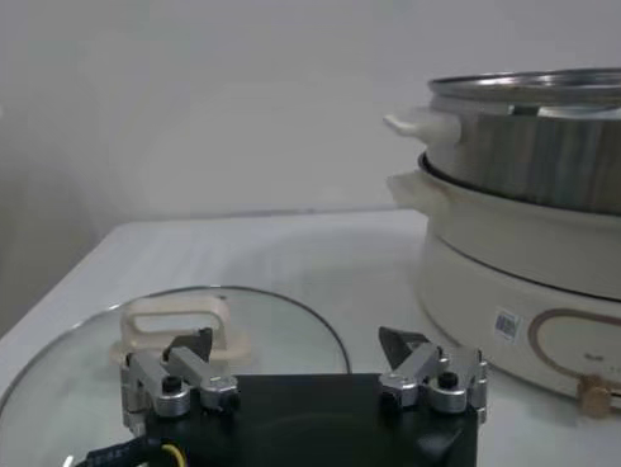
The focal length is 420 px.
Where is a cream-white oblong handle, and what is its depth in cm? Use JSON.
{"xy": [430, 126], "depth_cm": 32.2}
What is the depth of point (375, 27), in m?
0.614
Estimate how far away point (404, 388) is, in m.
0.147
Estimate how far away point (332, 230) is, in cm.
64.3
